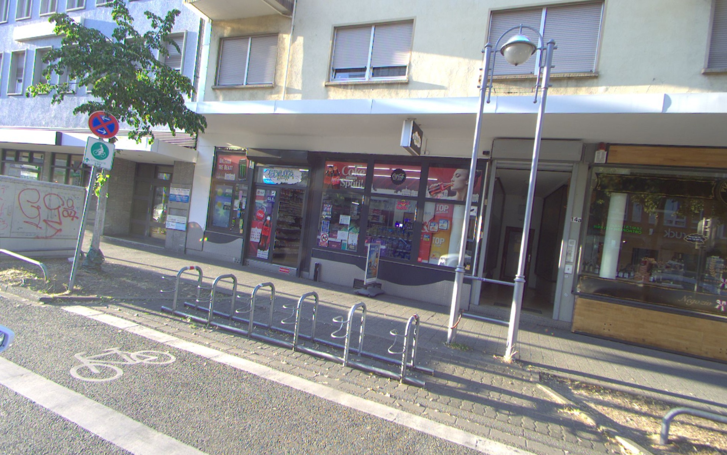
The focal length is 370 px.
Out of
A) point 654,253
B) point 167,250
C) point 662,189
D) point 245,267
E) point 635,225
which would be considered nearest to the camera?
point 662,189

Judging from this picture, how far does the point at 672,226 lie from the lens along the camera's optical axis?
14.9 metres

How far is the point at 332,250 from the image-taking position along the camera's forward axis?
964 cm

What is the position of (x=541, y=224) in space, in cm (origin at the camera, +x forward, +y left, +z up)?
(1280, -603, 44)

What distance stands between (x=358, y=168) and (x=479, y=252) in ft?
11.6

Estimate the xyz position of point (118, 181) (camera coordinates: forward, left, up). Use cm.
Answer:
(1344, 887, 195)

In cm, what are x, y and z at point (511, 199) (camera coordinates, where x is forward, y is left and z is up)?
(1321, -516, 129)

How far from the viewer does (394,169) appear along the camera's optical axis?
903cm

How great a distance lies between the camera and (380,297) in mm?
8702

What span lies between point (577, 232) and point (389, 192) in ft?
13.5

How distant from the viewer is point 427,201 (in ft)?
28.5

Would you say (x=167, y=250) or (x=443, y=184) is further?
(x=167, y=250)

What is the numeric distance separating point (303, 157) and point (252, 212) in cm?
234

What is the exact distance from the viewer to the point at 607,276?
7337 millimetres

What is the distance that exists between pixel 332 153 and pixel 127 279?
535cm

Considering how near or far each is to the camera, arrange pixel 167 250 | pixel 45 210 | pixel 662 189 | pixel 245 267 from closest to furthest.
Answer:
pixel 662 189 < pixel 45 210 < pixel 245 267 < pixel 167 250

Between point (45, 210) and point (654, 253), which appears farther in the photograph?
point (654, 253)

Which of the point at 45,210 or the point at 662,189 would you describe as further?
the point at 45,210

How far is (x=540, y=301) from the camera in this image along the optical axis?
33.5 ft

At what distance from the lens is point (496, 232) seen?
13.5m

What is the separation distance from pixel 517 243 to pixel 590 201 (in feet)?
15.6

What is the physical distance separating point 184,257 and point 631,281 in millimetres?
11809

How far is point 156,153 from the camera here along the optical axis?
10.3 m
